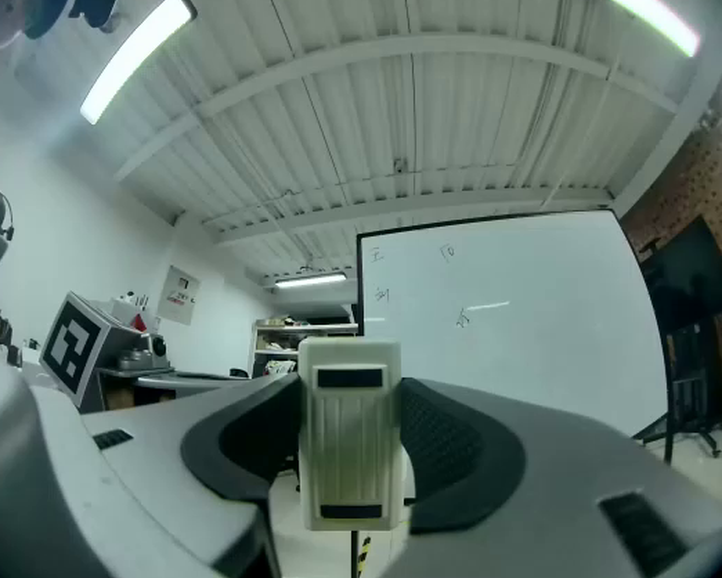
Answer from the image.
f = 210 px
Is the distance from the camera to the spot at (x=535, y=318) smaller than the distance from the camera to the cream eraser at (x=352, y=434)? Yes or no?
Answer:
No.
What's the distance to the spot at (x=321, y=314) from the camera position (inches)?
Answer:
About 162.6 in.
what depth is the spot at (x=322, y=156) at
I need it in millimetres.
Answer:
About 1591 mm.
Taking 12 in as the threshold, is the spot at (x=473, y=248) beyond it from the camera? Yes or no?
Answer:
Yes.
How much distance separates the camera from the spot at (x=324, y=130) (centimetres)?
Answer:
About 135.4 cm.
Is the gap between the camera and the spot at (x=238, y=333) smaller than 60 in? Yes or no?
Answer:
No.
